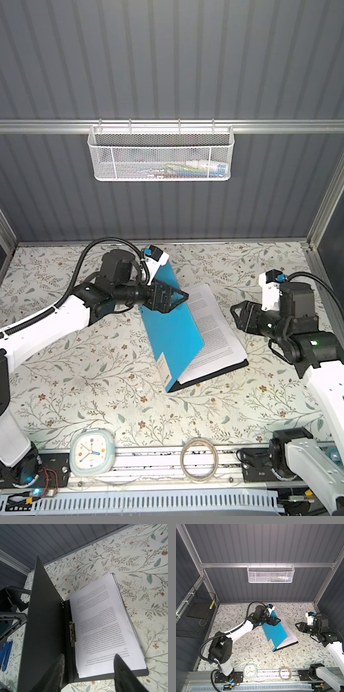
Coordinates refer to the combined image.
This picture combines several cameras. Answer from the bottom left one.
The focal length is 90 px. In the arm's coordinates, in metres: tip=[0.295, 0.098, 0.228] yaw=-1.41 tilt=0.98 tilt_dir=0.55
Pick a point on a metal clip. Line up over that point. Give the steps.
Metal clip: pixel (72, 634)
Going straight down, the gripper lands at: (126, 653)
Gap right in the picture ≈ -0.192 m
Gap up in the picture ≈ 0.061 m
Picture right, in the arm's axes = (cos(yaw), sin(yaw)) = (cos(-1.41), sin(-1.41)) = (0.160, -0.987)
Picture up, in the arm's axes = (-sin(yaw), cos(yaw)) = (0.987, 0.160)
Move = gap right * picture right + gap up * picture up = -0.192 * (0.160, -0.987) + 0.061 * (0.987, 0.160) = (0.029, 0.199) m
Goal = tip + move = (0.295, 0.098) + (0.029, 0.199) = (0.324, 0.297) m
Distance to move = sqrt(0.029^2 + 0.199^2) = 0.201 m
Lined up to begin with (within 0.02 m)? 0.201 >= 0.02, so no
